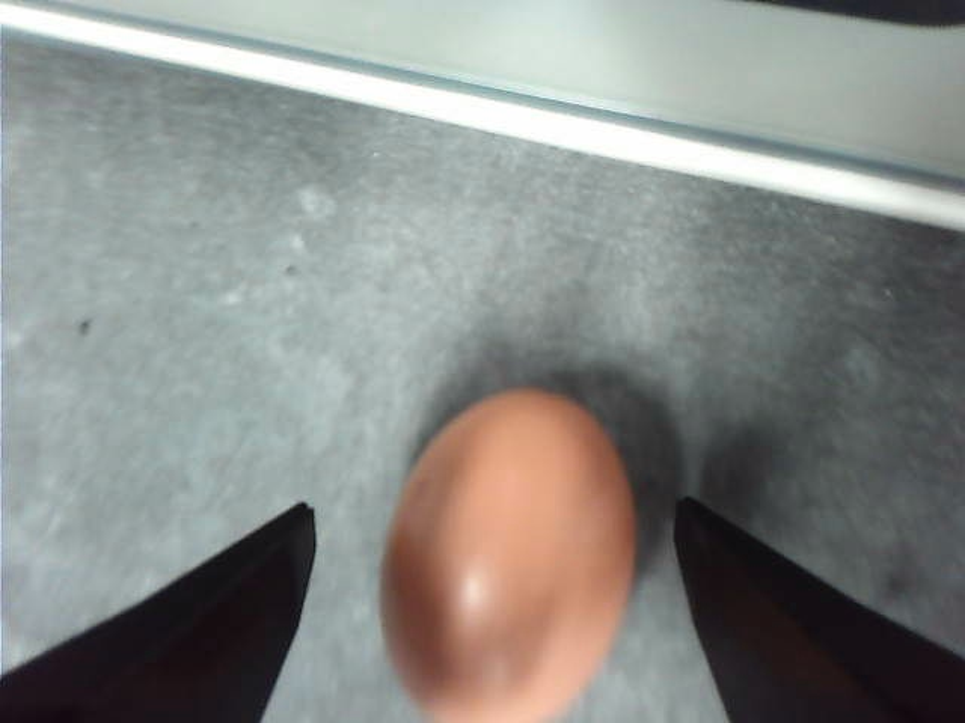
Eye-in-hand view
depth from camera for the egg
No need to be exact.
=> Around 11 centimetres
